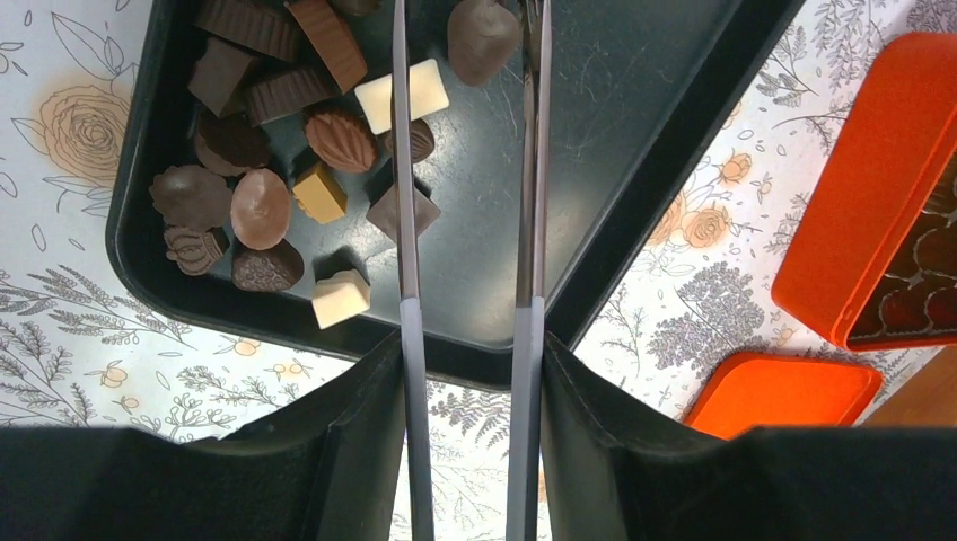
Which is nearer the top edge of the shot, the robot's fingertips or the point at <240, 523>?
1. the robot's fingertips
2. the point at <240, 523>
1.

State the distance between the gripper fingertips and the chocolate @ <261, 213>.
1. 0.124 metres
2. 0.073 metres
1.

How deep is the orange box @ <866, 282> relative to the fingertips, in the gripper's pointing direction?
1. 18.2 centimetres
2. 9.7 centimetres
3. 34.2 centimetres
2.

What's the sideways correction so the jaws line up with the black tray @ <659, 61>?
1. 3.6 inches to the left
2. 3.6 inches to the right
2.

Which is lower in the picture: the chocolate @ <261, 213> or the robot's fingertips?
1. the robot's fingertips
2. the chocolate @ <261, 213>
1.

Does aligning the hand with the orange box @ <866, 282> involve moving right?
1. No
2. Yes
2.

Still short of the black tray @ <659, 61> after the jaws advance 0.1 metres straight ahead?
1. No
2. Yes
2.

